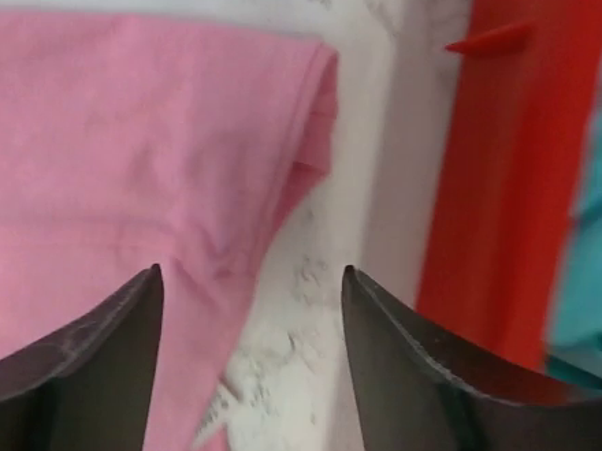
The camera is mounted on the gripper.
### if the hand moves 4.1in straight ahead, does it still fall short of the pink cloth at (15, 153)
No.

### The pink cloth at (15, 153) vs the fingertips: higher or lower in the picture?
Higher.

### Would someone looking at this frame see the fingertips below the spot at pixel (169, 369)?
No.

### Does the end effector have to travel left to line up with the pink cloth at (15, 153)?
Yes.

